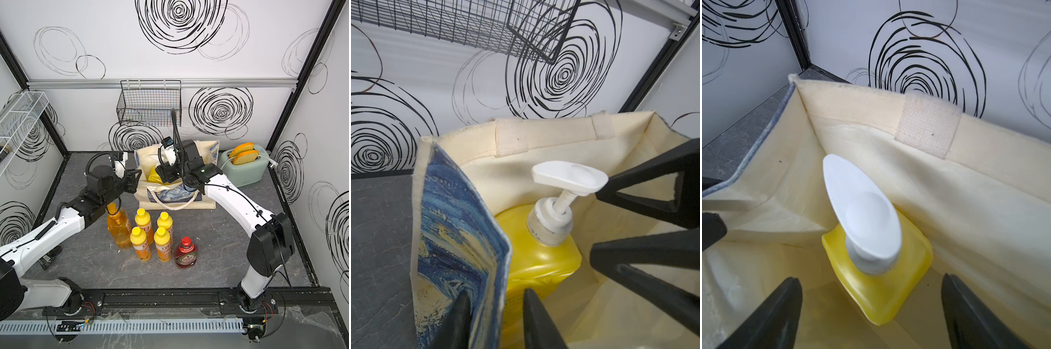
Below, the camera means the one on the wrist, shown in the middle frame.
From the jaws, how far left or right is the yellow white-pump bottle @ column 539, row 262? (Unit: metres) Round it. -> 0.04 to the right
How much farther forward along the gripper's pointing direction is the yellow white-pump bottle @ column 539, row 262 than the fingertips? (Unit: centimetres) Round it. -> 6
